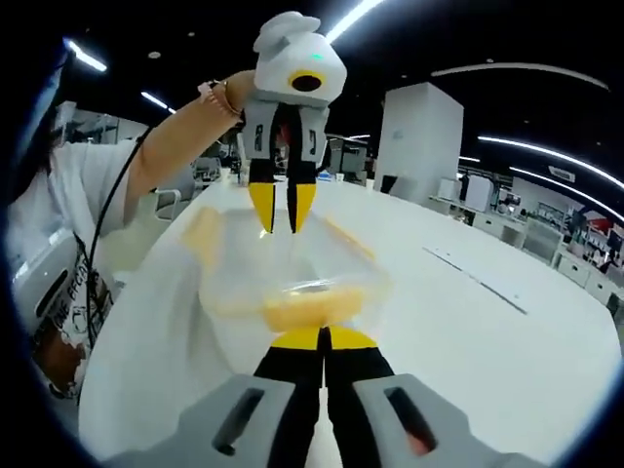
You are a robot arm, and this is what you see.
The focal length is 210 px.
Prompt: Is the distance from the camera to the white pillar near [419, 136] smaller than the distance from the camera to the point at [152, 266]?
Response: Nope.

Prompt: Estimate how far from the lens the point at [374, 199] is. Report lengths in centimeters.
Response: Relative to the camera, the point at [374, 199] sits at a depth of 109.9 centimeters.

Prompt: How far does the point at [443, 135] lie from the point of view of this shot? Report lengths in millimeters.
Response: From the viewpoint of this photo, the point at [443, 135] is 2546 millimeters away.

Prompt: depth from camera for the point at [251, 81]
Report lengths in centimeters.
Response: The point at [251, 81] sits 16.4 centimeters from the camera.

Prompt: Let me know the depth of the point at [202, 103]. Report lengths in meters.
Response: From where the picture was taken, the point at [202, 103] is about 0.183 meters away.

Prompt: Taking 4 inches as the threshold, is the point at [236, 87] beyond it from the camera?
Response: Yep.

